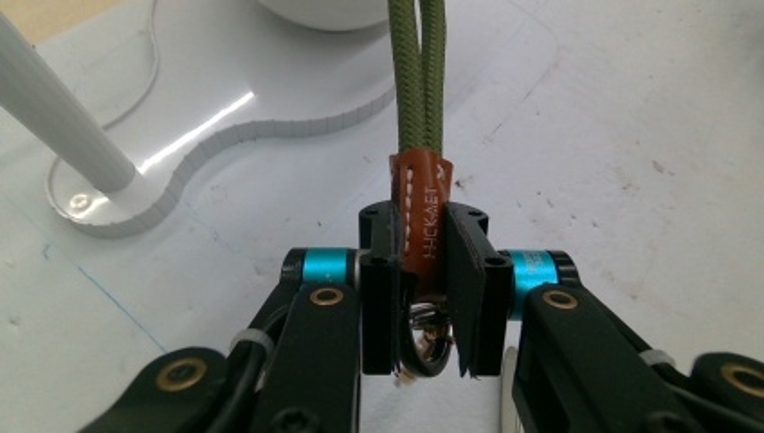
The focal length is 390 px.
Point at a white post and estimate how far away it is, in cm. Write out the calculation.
Pixel: (38, 100)
Opposite edges: (29, 128), (71, 92)
Apparent size = √((71 - 29)² + (128 - 92)²) = 55 px
Actual size ≈ 2.1 cm
Depth = focal length · actual size / apparent size = 390 · 2.1 / 55 = 14.9 cm
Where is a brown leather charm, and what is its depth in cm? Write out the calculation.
Pixel: (422, 170)
Opposite edges: (421, 148), (421, 300)
Apparent size = 300 - 148 = 152 px
Actual size ≈ 3.9 cm
Depth = focal length · actual size / apparent size = 390 · 3.9 / 152 = 10.0 cm
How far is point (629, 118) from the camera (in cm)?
28.0
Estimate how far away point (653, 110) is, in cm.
28.7
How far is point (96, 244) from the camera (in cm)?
19.3
